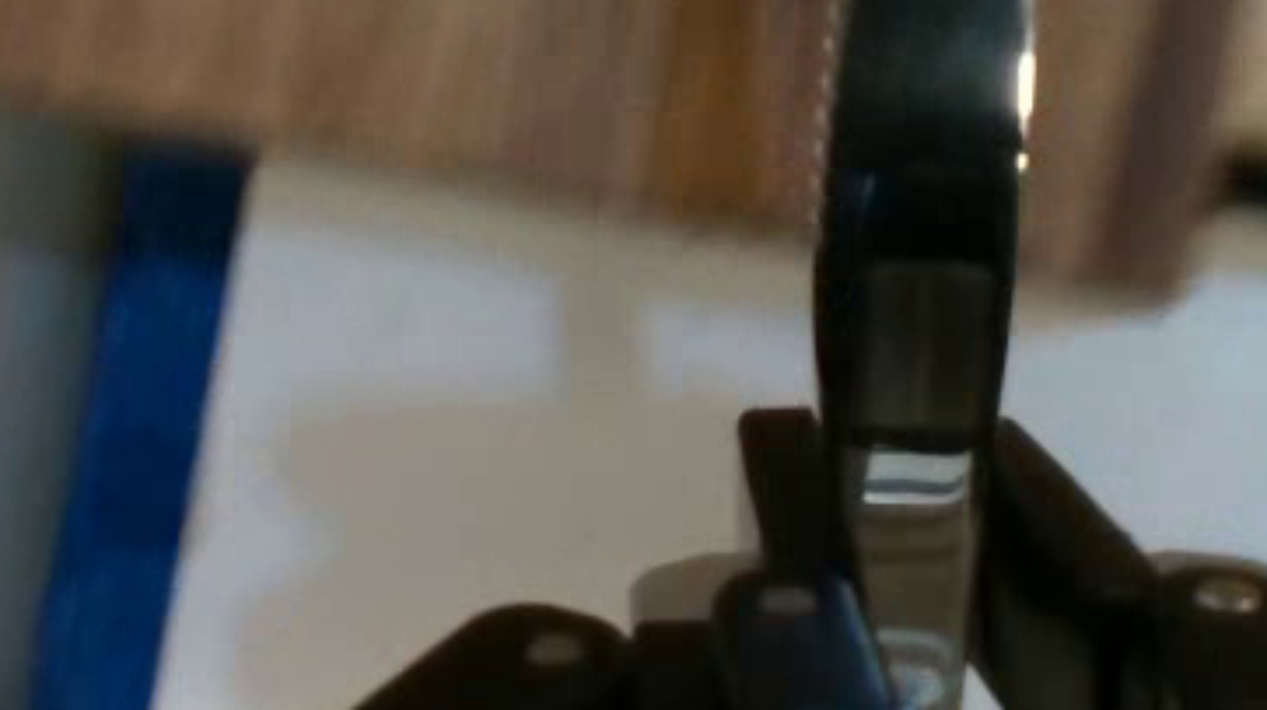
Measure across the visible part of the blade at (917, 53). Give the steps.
Physical size ≈ 1.3 cm
Opposite edges: (840, 47), (1032, 64)
Size in pixels = √((1032 - 840)² + (64 - 47)²) = 193 px
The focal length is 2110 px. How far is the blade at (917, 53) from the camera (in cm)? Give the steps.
Distance = focal length × physical size / size in pixels = 2110 × 1.3 / 193 = 14.2 cm
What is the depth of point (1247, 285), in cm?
41.8
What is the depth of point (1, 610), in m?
0.75
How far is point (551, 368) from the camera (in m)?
0.45
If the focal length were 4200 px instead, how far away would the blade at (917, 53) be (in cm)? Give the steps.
Distance = focal length × physical size / size in pixels = 4200 × 1.3 / 193 = 28.3 cm
